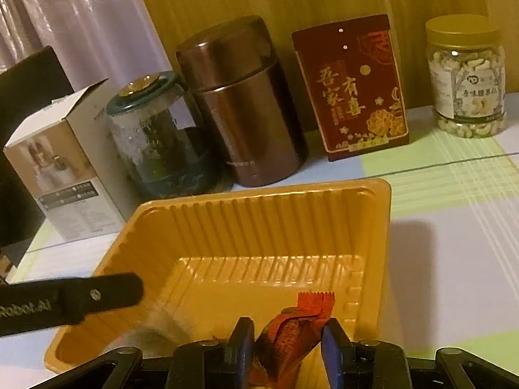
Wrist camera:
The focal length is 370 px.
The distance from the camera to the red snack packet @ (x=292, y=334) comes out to 134 millimetres.
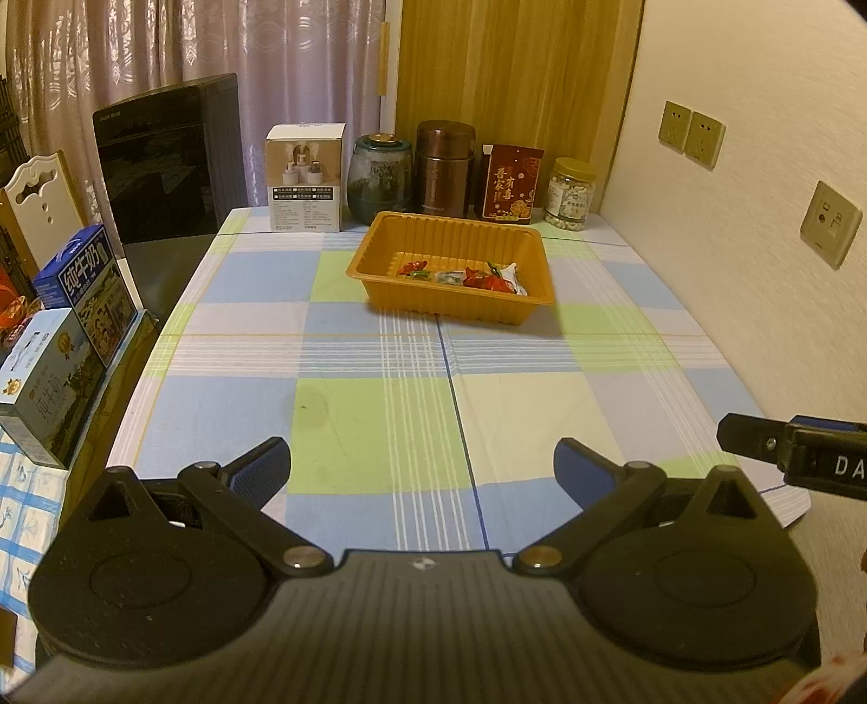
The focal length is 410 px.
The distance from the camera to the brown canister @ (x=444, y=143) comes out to 673 millimetres.
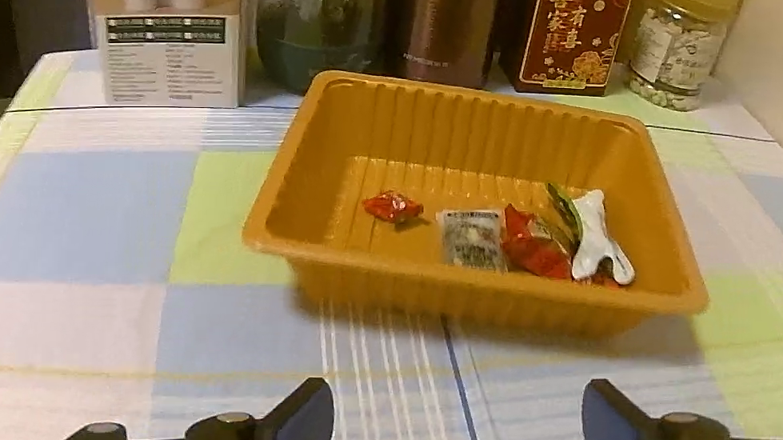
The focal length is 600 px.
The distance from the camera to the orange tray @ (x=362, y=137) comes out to 482 millimetres.
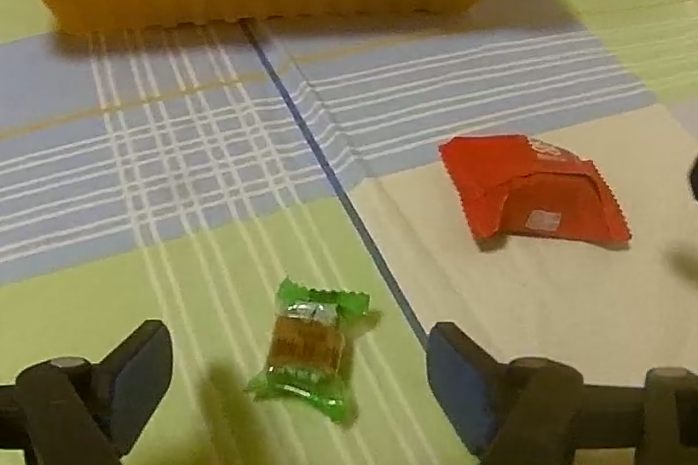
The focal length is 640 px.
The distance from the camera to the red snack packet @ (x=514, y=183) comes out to 217 millimetres.
